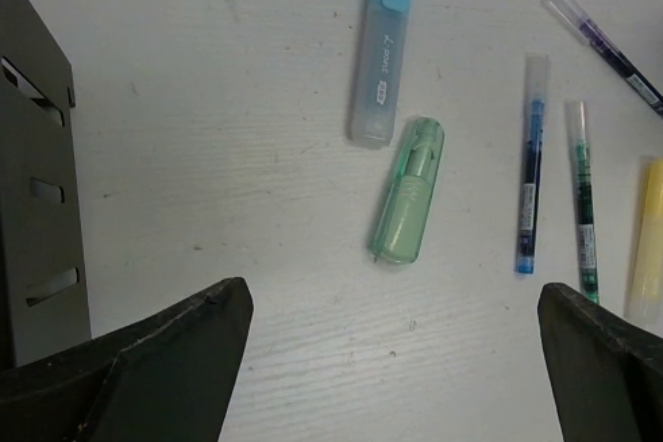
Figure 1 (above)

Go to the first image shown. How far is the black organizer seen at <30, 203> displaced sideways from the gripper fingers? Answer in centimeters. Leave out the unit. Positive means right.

-10.5

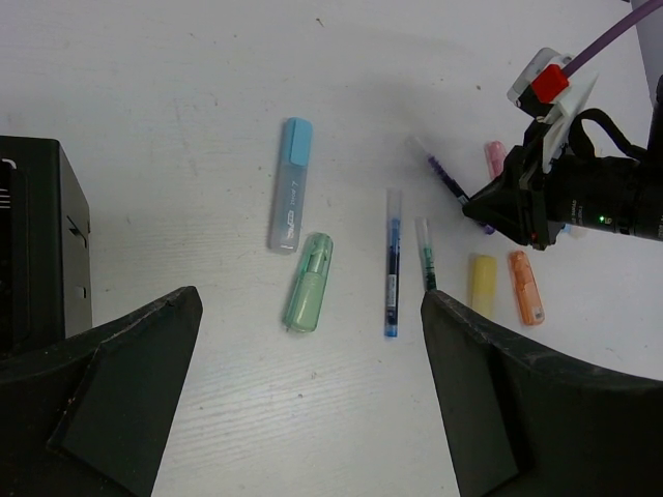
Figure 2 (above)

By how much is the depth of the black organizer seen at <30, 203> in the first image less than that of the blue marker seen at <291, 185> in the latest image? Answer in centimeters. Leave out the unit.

18.9

